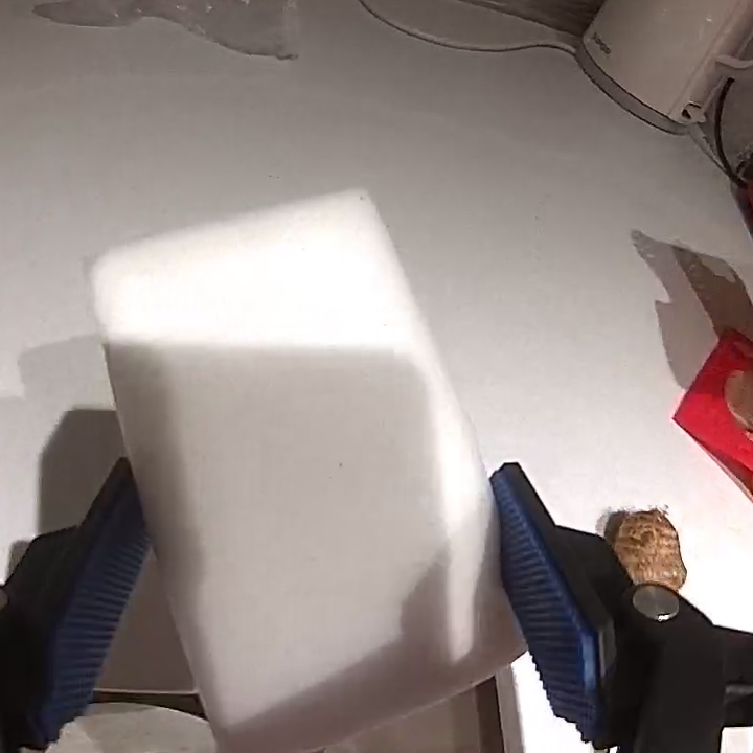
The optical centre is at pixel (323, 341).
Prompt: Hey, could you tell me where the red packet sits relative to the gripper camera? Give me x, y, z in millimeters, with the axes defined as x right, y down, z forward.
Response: 266, 53, 328

